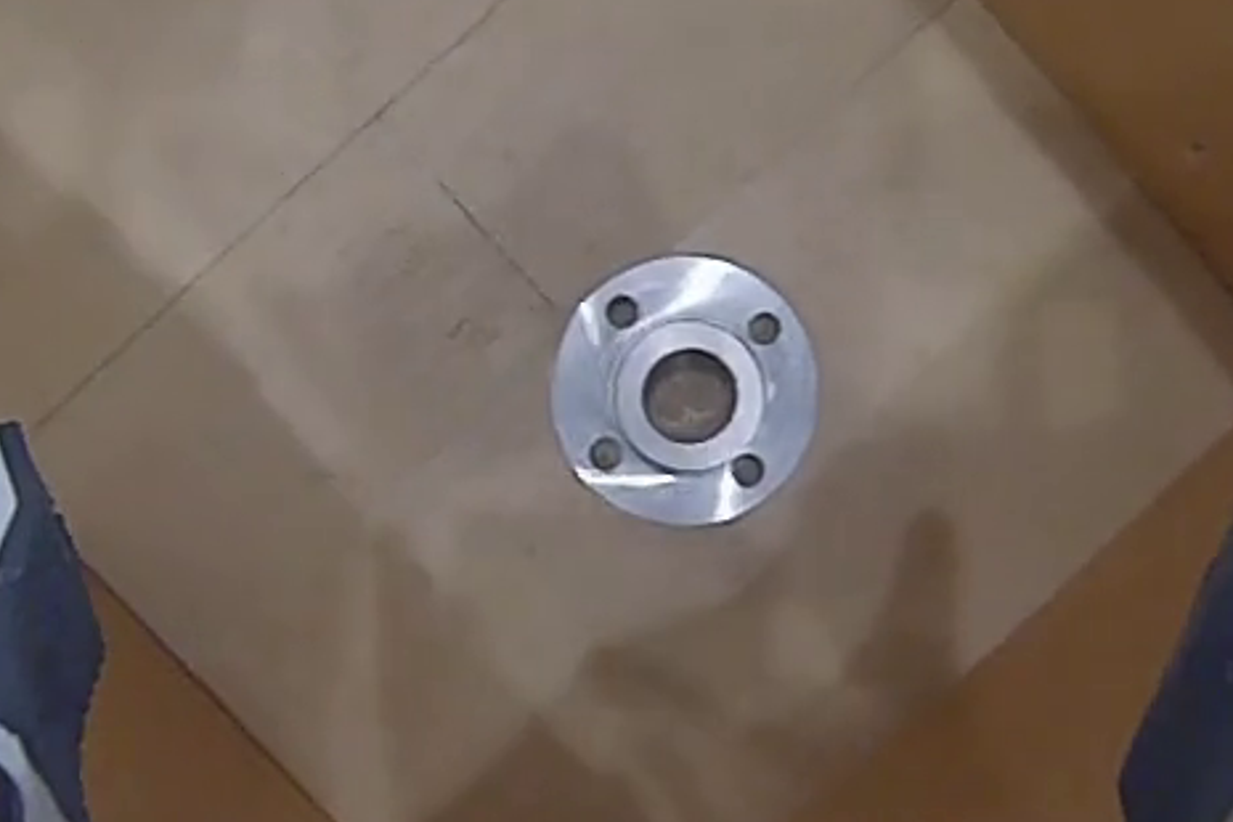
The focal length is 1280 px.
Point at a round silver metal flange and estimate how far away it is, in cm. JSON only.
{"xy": [690, 356], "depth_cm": 25.6}
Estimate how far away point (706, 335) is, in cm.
24.9
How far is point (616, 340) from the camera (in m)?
0.261
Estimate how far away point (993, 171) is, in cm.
27.1
